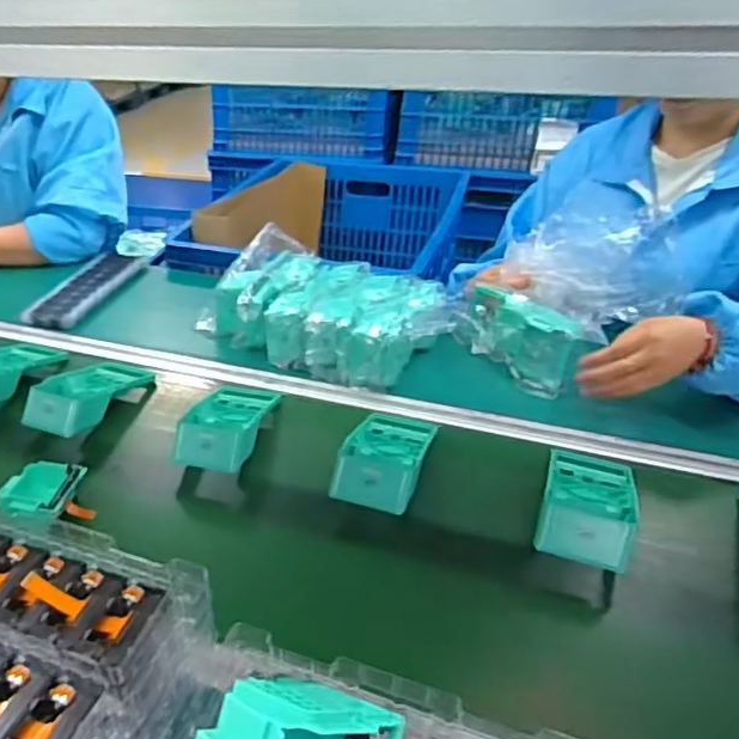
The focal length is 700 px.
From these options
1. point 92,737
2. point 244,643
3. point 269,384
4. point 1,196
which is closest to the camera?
point 92,737

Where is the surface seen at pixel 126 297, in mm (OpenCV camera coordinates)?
(-419, -121, 1137)

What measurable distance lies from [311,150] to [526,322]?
1112 mm

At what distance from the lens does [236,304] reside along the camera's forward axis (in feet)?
3.353

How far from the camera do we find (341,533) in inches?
27.71

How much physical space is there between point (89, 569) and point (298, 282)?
672mm

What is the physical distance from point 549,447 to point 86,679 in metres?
0.613

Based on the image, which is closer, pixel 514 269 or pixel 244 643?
pixel 244 643

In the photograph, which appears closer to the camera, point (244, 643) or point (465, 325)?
point (244, 643)

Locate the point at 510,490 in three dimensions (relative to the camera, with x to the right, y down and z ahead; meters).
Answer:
(0.138, 0.134, 0.788)

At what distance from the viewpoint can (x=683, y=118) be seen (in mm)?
1185

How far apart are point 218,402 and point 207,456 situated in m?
0.132

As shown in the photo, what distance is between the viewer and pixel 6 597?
0.428 m

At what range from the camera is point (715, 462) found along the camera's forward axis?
0.891 m

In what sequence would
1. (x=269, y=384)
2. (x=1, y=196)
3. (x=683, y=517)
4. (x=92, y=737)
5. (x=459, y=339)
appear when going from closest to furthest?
(x=92, y=737), (x=683, y=517), (x=269, y=384), (x=459, y=339), (x=1, y=196)

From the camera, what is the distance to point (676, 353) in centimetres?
92.0

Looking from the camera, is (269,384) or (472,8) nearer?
(472,8)

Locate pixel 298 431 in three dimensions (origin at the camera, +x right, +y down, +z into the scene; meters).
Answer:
(-0.097, 0.079, 0.866)

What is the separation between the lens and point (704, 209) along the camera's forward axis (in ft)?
3.705

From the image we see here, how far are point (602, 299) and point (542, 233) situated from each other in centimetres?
13.8

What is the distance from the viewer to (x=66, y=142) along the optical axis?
127.3 cm

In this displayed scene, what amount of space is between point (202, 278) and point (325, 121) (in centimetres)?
79.5

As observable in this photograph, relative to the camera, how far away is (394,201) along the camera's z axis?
191.1 cm
